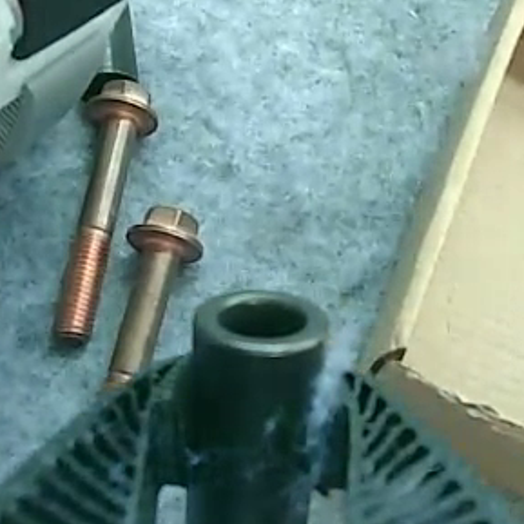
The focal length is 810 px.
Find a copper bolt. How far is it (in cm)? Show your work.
Pixel: (122, 115)
Edges: (90, 337), (125, 80)
Apparent size = √((125 − 90)² + (337 − 80)²) = 259 px
Actual size ≈ 7.2 cm
Depth = focal length × actual size / apparent size = 810 × 7.2 / 259 = 22.5 cm
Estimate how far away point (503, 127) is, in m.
0.263
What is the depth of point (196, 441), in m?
0.111
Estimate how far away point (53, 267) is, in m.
0.218
